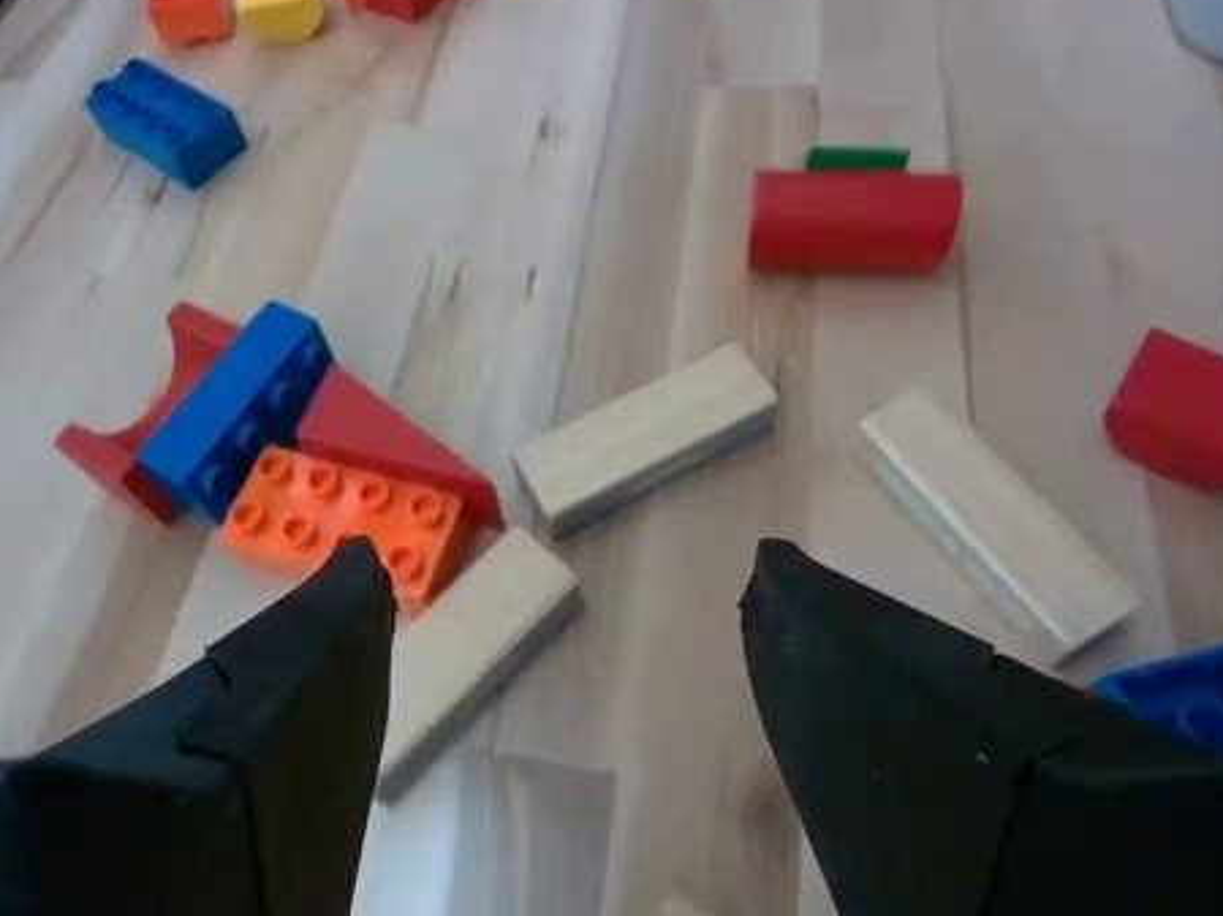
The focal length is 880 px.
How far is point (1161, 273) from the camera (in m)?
0.272
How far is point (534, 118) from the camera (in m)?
0.352
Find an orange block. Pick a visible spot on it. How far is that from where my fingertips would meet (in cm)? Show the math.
Where the fingertips would meet: pixel (565, 589), depth: about 11.0 cm
Orange block: pixel (316, 504), depth: about 25.0 cm
Ahead = object depth - fingertip depth = 25.0 - 11.0 = 14.0 cm
Right of the fingertips: about -5.7 cm
Down from the fingertips: about 0.1 cm
Straight-line distance = sqrt(ahead^2 + right^2 + down^2) = sqrt(14.0^2 + (-5.7)^2 + 0.1^2) = 15.1 cm
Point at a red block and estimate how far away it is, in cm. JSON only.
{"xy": [1202, 417], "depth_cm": 22.4}
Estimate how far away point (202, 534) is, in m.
0.273
